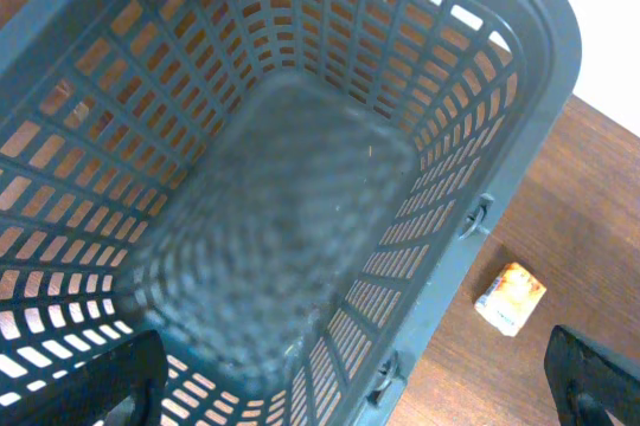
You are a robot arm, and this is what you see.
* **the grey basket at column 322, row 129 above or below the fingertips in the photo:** Above
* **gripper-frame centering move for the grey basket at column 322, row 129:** Left 47mm, down 47mm
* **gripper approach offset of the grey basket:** 418mm
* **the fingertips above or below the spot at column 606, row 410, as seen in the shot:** Above
